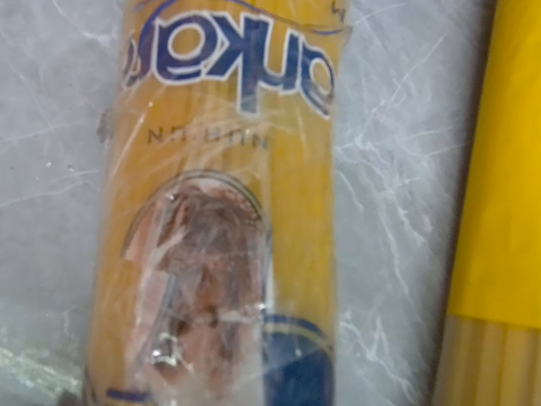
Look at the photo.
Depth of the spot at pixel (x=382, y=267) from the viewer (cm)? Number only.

12.5

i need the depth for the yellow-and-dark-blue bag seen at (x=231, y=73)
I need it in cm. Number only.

8.3

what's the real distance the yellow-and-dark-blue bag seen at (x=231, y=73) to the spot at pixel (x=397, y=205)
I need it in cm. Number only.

7.4

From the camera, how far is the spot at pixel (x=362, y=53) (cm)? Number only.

14.2

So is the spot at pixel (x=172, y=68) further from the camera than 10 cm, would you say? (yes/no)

No.

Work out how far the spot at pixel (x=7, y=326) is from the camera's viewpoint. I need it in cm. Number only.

8.7

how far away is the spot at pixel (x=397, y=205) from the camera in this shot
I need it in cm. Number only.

13.1

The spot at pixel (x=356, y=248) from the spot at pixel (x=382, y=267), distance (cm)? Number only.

1.0

